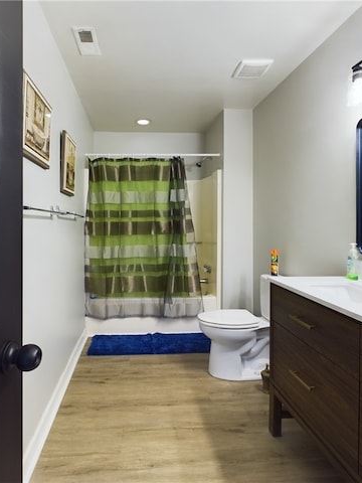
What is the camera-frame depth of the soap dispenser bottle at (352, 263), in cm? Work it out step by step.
Edges: (352, 243), (352, 280)
Real size across the view ≈ 19.7 cm
Apparent size = 280 - 243 = 37 px
Focal length ≈ 300 px
Depth = focal length · real size / apparent size = 300 · 19.7 / 37 = 159.7 cm
